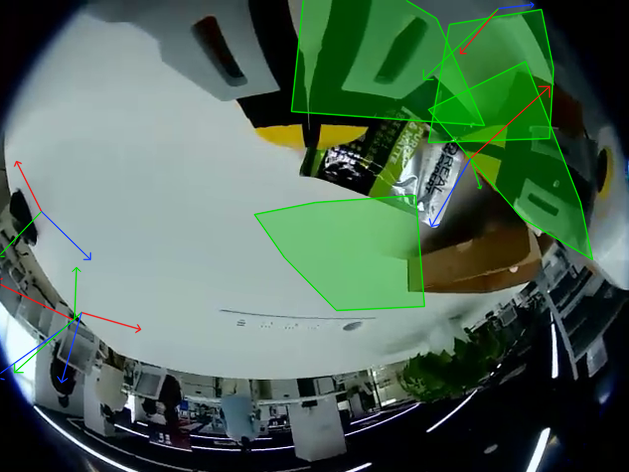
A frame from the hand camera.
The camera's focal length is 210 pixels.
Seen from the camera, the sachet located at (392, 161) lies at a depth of 153 mm.
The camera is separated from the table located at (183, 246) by 177 mm.
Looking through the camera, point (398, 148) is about 147 mm away.
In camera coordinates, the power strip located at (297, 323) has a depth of 327 mm.
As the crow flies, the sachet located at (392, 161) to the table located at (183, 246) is 205 mm.
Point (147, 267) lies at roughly 185 mm from the camera.
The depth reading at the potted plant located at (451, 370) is 429 mm.
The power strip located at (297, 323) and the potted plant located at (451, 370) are 520 mm apart.
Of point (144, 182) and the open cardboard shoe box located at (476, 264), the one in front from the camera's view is point (144, 182).
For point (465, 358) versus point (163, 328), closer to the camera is point (163, 328).
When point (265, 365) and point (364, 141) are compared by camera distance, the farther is point (265, 365).
